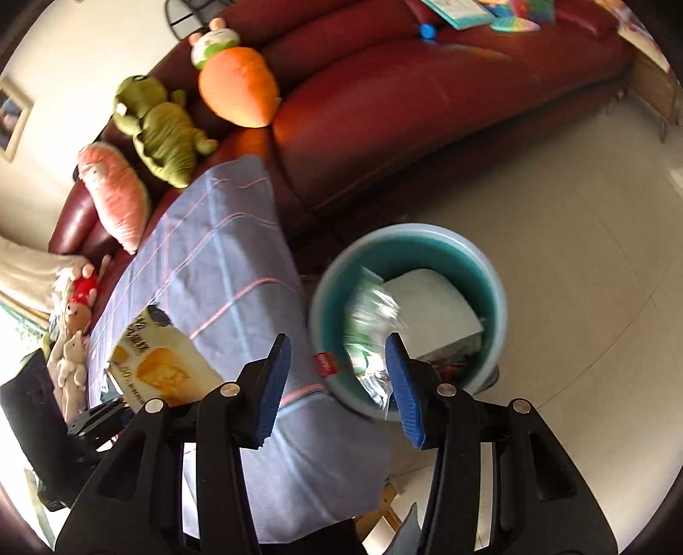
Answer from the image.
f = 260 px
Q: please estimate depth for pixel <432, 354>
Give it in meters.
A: That's 0.291 meters.
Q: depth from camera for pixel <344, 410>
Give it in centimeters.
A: The camera is 24.2 centimeters from pixel <344, 410>.
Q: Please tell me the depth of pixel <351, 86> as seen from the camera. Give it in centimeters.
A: Maybe 55.6 centimeters.
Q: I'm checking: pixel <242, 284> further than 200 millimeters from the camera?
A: Yes.
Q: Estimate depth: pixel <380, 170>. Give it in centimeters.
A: Roughly 51.5 centimeters from the viewpoint.
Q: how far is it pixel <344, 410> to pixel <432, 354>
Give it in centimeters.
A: It's about 12.5 centimeters.
